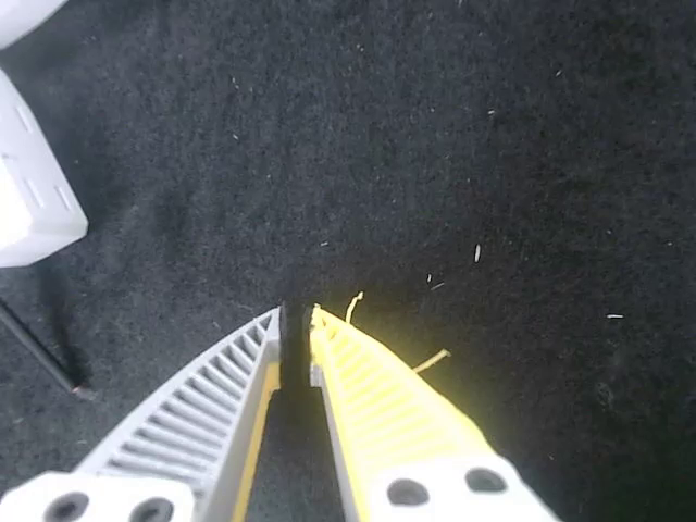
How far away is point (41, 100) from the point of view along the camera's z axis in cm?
13.1

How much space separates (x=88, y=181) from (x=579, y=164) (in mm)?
127

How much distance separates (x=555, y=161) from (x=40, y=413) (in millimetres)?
148

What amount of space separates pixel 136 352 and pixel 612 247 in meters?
0.124

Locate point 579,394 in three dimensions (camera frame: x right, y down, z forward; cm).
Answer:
(6.0, 3.5, 12.3)

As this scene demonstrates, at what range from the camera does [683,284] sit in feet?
0.406

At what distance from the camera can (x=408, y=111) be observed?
0.420 feet

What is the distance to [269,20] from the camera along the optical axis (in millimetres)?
130

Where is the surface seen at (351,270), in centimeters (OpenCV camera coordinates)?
(0.4, 0.4, 12.7)

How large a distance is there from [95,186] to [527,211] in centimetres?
11.2

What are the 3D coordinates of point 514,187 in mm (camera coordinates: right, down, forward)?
(46, -17, 127)

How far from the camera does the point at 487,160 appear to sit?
0.127 meters

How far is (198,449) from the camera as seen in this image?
82 mm

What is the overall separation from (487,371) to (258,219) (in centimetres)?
7.0

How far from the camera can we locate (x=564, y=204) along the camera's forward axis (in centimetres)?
12.6

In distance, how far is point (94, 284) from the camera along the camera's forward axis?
0.425 feet

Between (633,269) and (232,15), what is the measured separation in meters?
0.121

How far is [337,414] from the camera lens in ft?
0.299
